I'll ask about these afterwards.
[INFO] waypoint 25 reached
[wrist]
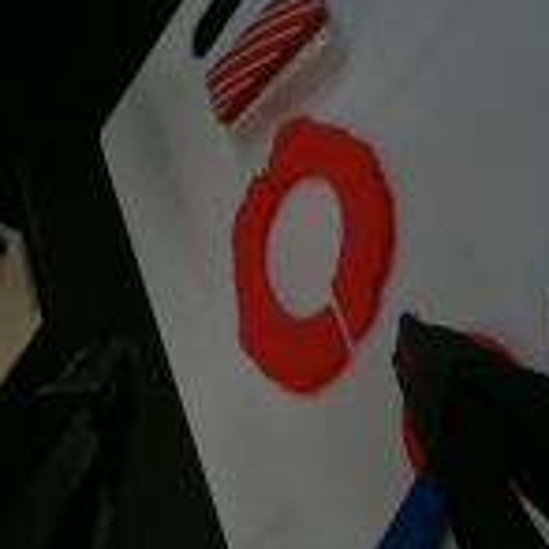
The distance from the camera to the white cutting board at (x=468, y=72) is 12 inches.
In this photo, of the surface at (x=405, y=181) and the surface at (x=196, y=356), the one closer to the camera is the surface at (x=405, y=181).
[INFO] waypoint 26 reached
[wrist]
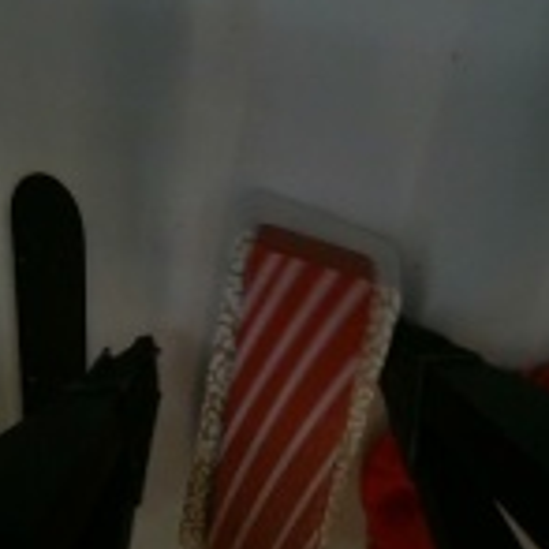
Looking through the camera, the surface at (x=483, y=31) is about 6 inches away.
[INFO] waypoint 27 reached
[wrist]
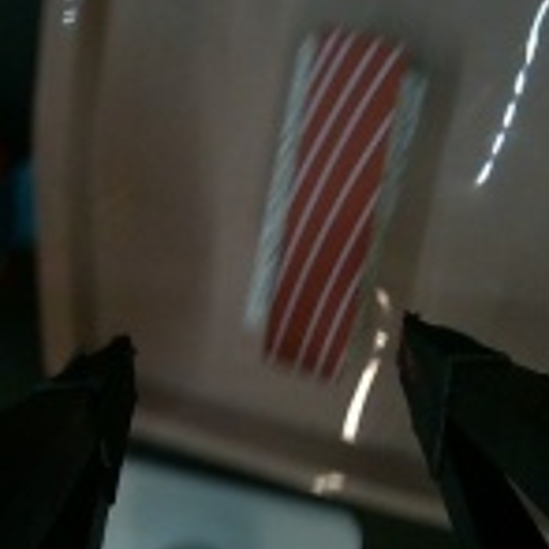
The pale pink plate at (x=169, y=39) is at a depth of 8 inches.
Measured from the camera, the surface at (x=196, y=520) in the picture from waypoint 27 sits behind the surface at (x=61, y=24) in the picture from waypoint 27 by 2 inches.
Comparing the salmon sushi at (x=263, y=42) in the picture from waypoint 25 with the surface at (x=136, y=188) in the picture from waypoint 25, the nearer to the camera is the salmon sushi at (x=263, y=42) in the picture from waypoint 25.
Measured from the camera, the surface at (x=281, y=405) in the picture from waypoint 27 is 9 inches away.
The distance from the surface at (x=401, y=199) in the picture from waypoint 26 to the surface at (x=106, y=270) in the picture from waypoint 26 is 3 inches.
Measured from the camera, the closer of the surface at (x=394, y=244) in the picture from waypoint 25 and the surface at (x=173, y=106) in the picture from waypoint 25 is the surface at (x=394, y=244) in the picture from waypoint 25.
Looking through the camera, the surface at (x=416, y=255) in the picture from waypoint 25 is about 12 inches away.
